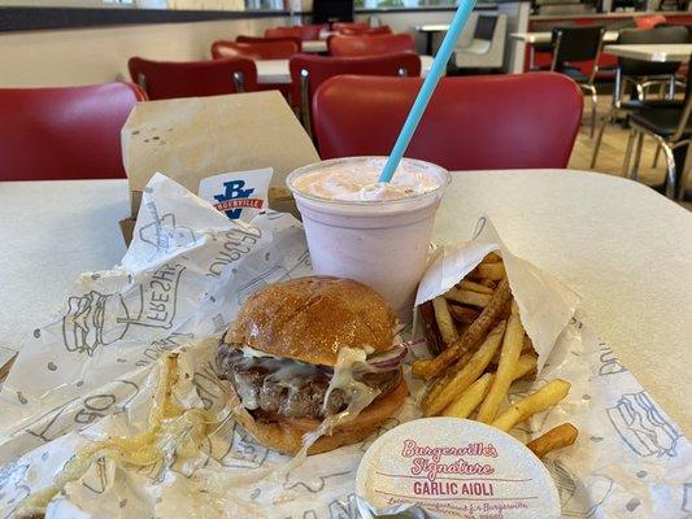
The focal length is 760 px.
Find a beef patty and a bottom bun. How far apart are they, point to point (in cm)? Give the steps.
Beef patty: at (290, 384), depth ≈ 44.9 cm
Bottom bun: at (299, 427), depth ≈ 43.6 cm
Difference in the image plane ≈ 2.3 cm
Depth difference = 44.9 - 43.6 = 1.3 cm
Distance = sqrt(difference in the image plane^2 + depth difference^2) = sqrt(2.3^2 + 1.3^2) = 2.6 cm
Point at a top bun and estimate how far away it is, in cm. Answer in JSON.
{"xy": [313, 319], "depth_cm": 44.6}
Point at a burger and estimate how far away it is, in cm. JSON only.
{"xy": [313, 363], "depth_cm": 44.5}
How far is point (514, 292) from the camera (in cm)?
48.2
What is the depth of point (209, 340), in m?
0.514
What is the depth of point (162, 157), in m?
0.603
